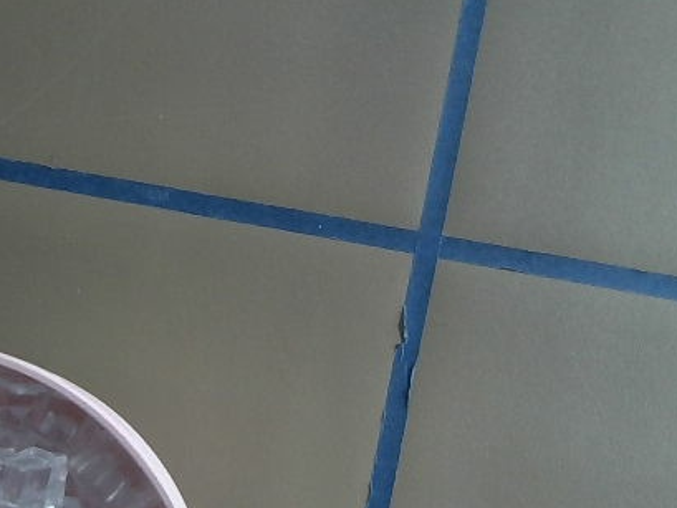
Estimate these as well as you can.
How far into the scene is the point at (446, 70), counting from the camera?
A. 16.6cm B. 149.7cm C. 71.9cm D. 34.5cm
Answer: D
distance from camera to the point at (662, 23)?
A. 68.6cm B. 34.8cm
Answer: B
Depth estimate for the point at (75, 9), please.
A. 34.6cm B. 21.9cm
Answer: A
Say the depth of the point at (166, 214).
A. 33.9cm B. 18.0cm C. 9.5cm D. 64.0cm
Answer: A
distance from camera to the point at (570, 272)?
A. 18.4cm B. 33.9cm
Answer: B
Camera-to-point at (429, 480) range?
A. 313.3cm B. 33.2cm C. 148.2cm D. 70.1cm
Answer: B
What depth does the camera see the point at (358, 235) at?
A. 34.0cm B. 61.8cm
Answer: A
